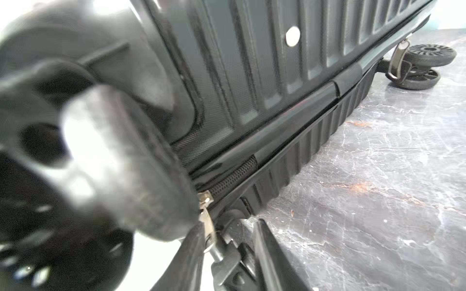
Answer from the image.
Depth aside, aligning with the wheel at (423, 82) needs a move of 285 millimeters right and 53 millimeters up.
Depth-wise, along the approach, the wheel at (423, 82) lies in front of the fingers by 192 millimeters.
